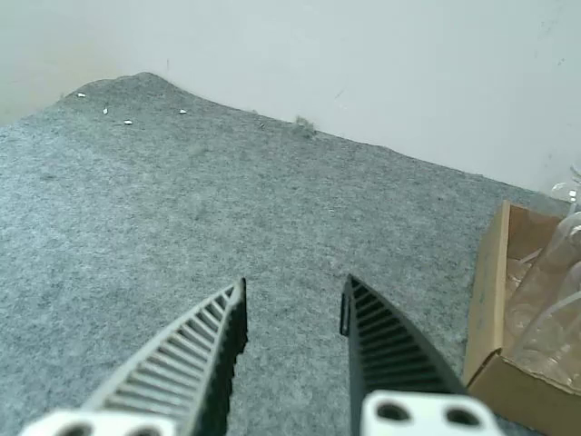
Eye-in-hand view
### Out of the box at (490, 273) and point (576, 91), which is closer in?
box at (490, 273)

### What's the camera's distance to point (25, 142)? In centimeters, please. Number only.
46.5

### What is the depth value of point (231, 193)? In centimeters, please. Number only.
41.1

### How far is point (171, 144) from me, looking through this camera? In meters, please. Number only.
0.474

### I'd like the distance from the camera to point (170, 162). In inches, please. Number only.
17.7

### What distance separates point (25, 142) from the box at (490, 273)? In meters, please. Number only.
0.492

